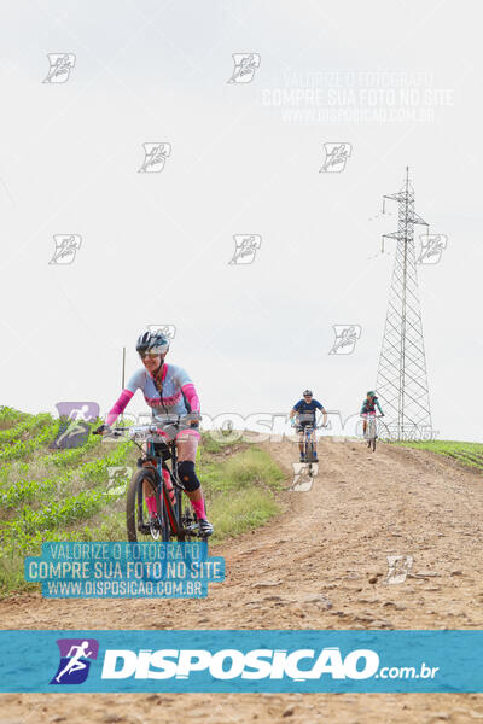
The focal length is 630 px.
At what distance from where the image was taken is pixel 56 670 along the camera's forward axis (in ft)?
15.5

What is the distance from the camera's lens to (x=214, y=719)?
12.3 ft

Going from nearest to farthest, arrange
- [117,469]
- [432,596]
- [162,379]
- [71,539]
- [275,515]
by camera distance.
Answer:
[432,596] < [162,379] < [71,539] < [275,515] < [117,469]

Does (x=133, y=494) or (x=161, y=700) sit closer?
(x=161, y=700)

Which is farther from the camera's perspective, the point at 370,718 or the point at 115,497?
the point at 115,497

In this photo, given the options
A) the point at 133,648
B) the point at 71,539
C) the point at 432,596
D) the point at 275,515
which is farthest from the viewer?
the point at 275,515

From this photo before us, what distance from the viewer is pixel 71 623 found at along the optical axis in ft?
20.7

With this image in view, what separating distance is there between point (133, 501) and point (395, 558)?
3.49 metres

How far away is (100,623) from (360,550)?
4.05 meters

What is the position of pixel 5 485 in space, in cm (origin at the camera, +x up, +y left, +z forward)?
(-317, 605, 1623)

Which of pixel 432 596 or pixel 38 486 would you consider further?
pixel 38 486

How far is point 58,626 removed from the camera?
6227 millimetres

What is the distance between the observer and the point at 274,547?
33.1 feet

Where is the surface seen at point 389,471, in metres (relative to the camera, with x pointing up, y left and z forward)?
(-3.41, -4.62, 19.78)

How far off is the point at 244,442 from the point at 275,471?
7977mm

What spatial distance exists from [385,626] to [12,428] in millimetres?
26664

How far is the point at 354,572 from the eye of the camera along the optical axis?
24.3 feet

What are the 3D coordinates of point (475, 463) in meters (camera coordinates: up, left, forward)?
(-4.33, -9.92, 26.91)

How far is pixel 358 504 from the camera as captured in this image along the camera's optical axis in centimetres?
1380

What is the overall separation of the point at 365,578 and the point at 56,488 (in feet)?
34.7

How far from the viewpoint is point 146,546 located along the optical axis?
7.32 meters

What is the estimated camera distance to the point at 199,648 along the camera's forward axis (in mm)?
4961

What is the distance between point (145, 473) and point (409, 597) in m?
3.19
